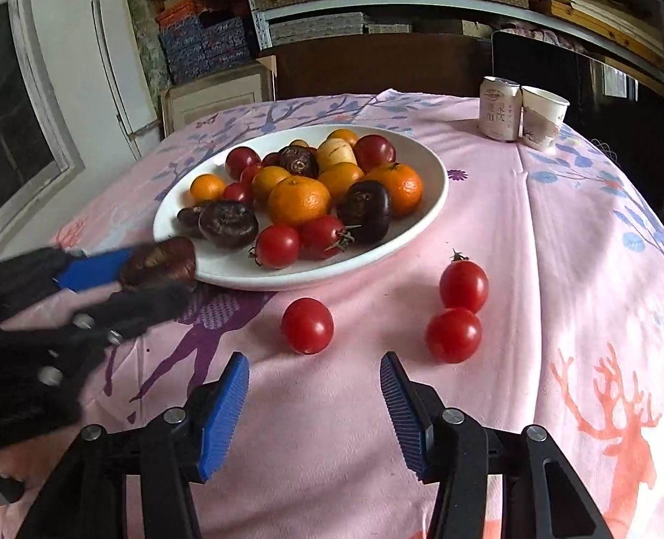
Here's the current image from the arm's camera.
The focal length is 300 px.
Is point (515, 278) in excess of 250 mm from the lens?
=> No.
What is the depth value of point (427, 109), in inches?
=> 17.9 in.
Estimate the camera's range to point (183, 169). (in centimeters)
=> 40.0 cm.
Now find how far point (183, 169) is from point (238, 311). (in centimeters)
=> 32.1 cm.
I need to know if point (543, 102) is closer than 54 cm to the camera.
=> Yes.
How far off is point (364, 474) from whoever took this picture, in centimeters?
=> 11.2 cm.
